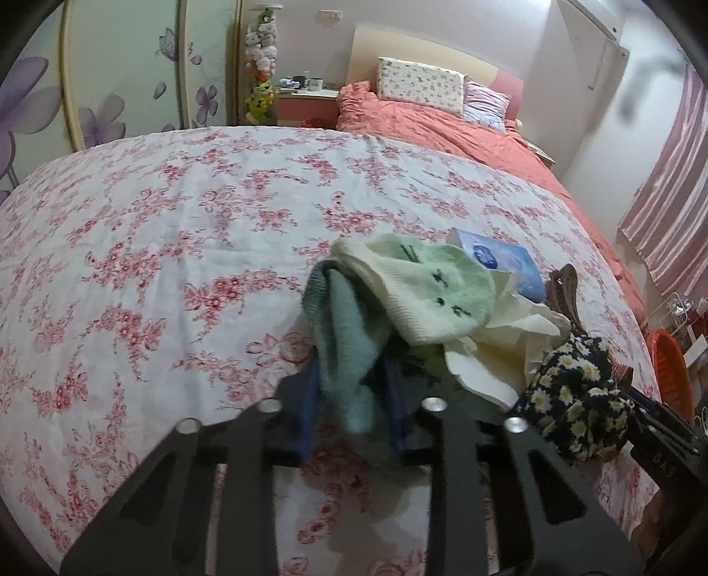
Need the farther of the spot at column 340, row 68 and the spot at column 443, row 187 from the camera.
Answer: spot at column 340, row 68
Need the farther of the spot at column 222, row 286 and the spot at column 479, row 115 from the camera.
Answer: spot at column 479, row 115
Need the farther of the spot at column 448, row 278 and the spot at column 479, row 219 from the camera.
Answer: spot at column 479, row 219
